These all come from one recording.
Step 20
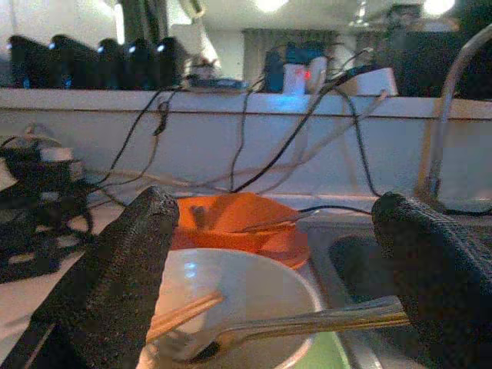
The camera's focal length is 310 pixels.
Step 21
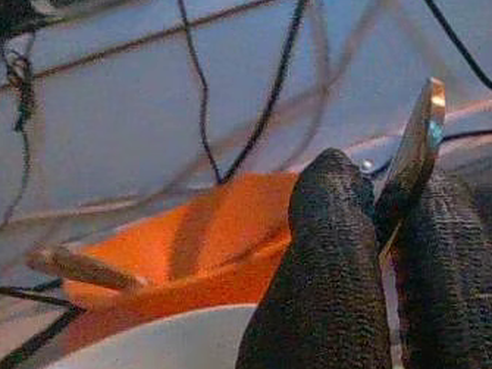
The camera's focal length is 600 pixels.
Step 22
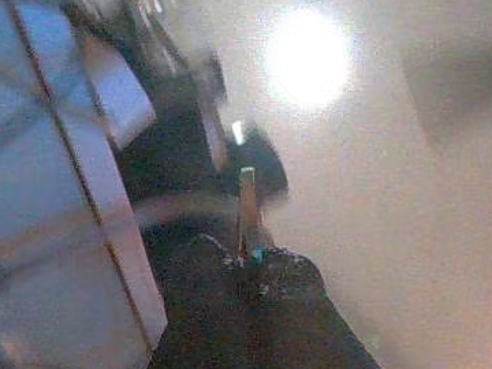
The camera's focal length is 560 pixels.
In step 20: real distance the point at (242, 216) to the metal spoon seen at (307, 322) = 32.5 cm
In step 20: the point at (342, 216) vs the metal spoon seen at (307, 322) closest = the metal spoon seen at (307, 322)
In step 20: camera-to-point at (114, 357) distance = 6.3 cm
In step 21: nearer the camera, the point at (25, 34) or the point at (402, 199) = the point at (402, 199)
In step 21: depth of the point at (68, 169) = 56.8 cm
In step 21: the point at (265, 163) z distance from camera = 56.4 cm
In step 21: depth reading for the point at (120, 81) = 54.5 cm
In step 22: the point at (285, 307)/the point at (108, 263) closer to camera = the point at (285, 307)
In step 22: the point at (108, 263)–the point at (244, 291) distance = 54.2 cm
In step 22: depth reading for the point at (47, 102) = 46.5 cm
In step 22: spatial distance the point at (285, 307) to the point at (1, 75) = 42.4 cm
